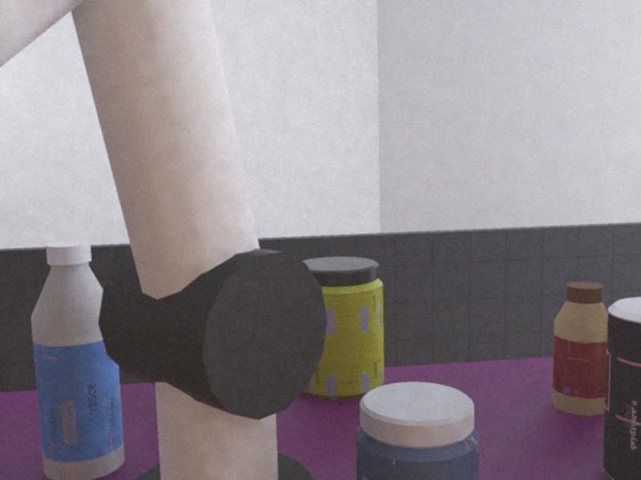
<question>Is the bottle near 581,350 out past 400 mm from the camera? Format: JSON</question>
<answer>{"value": true}</answer>
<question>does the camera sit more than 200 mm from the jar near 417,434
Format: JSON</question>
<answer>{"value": true}</answer>
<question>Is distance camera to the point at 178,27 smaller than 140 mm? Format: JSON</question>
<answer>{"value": false}</answer>
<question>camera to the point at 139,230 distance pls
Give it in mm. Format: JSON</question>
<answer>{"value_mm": 366}</answer>
